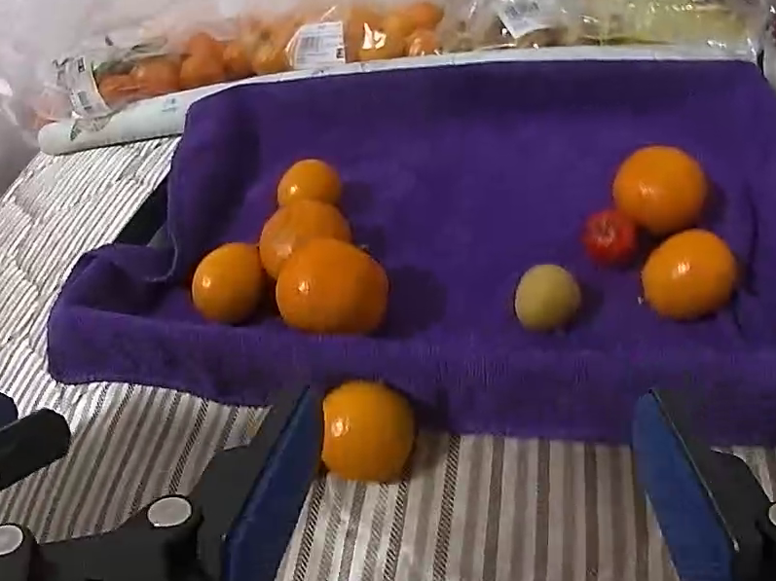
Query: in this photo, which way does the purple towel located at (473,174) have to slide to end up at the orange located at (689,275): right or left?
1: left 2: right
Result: 2: right
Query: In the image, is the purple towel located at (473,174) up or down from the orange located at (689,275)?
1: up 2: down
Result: 1: up
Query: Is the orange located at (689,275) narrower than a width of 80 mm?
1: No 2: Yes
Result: 2: Yes
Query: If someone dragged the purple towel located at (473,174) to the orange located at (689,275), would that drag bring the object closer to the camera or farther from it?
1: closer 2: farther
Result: 1: closer
